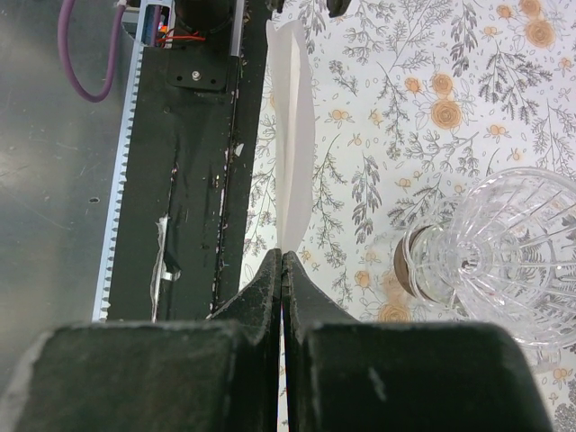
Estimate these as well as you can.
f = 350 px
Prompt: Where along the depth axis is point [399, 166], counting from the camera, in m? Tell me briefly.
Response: From the lens, point [399, 166] is about 0.427 m away.

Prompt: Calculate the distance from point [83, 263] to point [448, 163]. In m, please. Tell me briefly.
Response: Taking depth into account, point [83, 263] and point [448, 163] are 0.442 m apart.

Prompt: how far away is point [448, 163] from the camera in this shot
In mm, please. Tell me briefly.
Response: Relative to the camera, point [448, 163] sits at a depth of 432 mm.

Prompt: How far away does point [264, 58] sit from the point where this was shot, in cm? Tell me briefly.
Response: The distance from the camera to point [264, 58] is 44.4 cm.

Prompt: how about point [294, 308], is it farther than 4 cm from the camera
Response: Yes

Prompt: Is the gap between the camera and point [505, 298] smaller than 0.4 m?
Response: Yes

